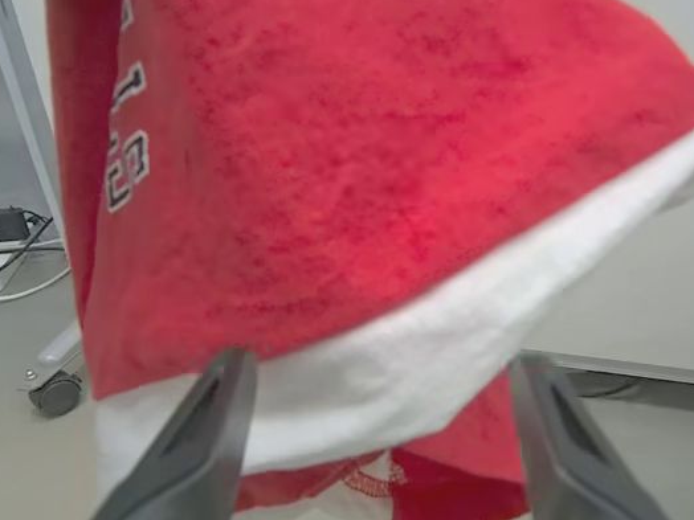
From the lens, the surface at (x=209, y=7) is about 11.0 cm away.
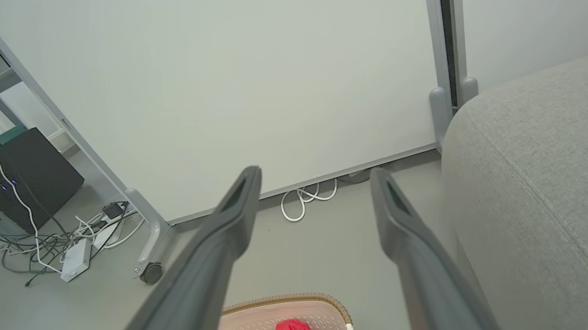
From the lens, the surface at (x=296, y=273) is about 70.2 cm away.
